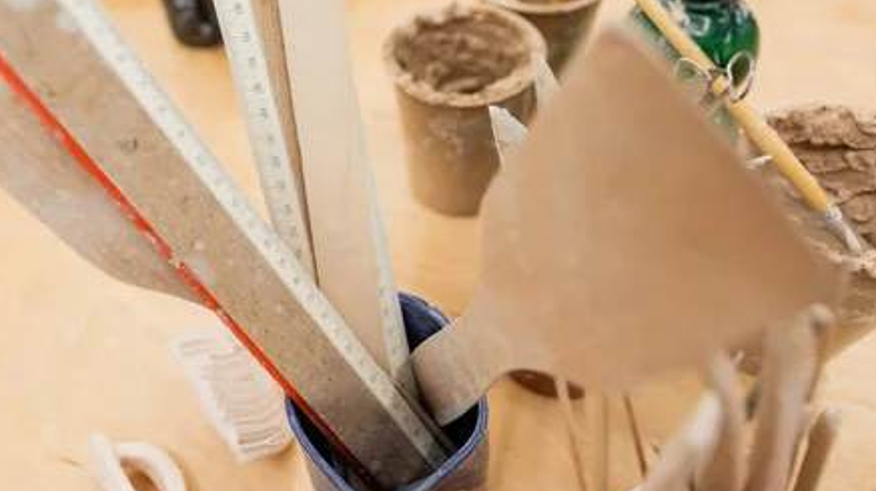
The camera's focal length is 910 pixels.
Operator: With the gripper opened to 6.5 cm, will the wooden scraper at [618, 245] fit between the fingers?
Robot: Nope
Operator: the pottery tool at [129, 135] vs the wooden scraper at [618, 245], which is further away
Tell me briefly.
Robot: The pottery tool, I'd say.
